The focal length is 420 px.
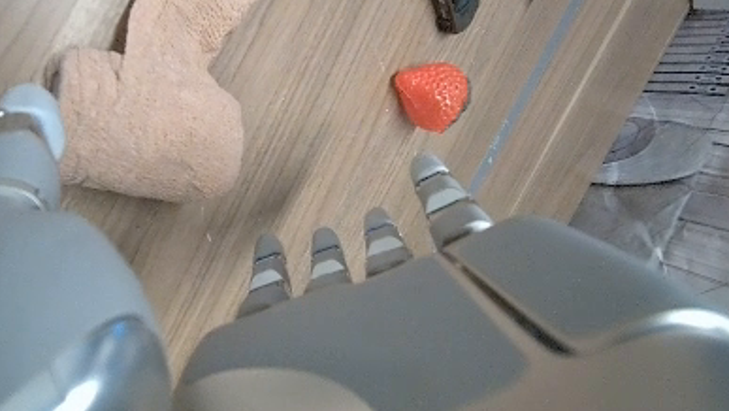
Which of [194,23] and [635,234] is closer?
[194,23]

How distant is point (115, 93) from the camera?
132 mm

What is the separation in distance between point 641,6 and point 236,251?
1.773ft

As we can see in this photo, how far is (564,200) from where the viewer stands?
606 millimetres

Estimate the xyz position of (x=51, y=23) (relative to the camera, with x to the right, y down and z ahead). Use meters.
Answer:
(-0.126, -0.068, 0.142)

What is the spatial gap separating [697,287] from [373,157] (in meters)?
0.42

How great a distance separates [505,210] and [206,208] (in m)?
0.36

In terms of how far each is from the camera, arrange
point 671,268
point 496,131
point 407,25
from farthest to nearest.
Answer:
point 671,268 → point 496,131 → point 407,25

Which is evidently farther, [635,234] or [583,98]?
[635,234]

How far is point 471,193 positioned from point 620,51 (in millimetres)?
271

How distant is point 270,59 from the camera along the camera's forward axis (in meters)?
0.23

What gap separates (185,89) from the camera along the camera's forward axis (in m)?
0.16

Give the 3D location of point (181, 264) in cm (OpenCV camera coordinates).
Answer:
(-10.6, 3.2, 22.7)

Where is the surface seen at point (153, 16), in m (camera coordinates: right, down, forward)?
(-0.089, -0.074, 0.158)

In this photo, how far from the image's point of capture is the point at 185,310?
0.24 metres

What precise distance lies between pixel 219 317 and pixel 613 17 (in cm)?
49.7

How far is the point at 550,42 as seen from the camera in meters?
0.44

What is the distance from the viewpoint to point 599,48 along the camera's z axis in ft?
1.71

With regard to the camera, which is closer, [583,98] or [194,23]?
[194,23]

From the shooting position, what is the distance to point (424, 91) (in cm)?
29.3

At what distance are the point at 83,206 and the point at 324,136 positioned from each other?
151 millimetres

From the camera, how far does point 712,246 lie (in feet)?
1.82

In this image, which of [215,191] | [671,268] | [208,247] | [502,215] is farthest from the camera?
[671,268]
